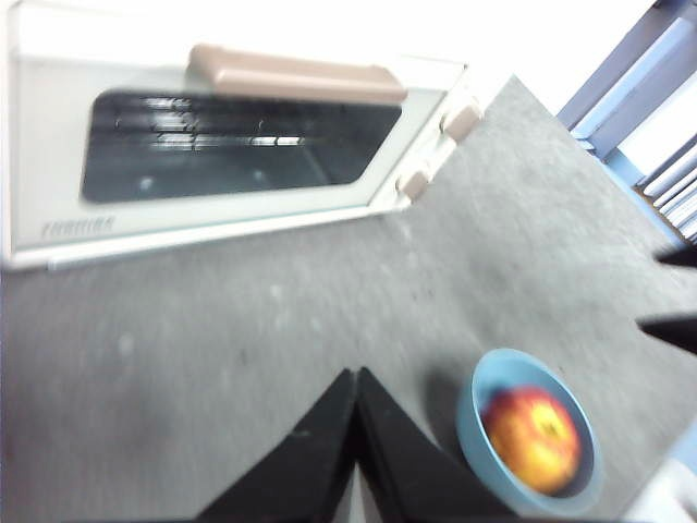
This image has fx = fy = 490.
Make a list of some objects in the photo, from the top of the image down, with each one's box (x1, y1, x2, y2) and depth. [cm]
white toaster oven: [0, 0, 482, 268]; 35.6 cm
blue bowl: [456, 349, 602, 516]; 43.9 cm
red and yellow apple: [482, 386, 580, 494]; 38.4 cm

